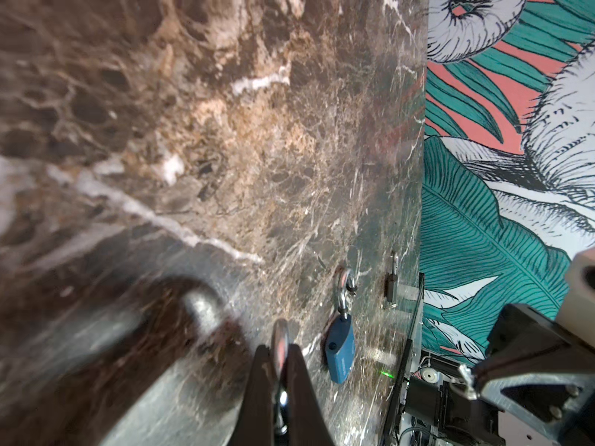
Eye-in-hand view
<question>depth from camera for point (x=385, y=39)
Report lengths in millimeters. Leave out the unit.</question>
<answer>255</answer>
<question>What is the distance between the camera and point (x=94, y=233) (millimeters)? Leave out the unit.</question>
<answer>65</answer>
<question>How distant is point (x=385, y=39) from point (x=162, y=420) (millimeters)? Leave out the unit.</question>
<answer>323</answer>
<question>Between point (x=21, y=238) and point (x=162, y=420), what's closest to the camera?</question>
<answer>point (x=21, y=238)</answer>
<question>How far does point (x=466, y=177) lie from the point of view of this shot (millimeters)? Leave out the unit.</question>
<answer>581</answer>
<question>Compute the depth of point (x=241, y=20) in camera coordinates. Report lengths in millimeters. Leave out the unit.</question>
<answer>98</answer>
<question>Given 1000 millimetres, is point (x=561, y=204) nearer the camera than that?</question>
<answer>Yes</answer>
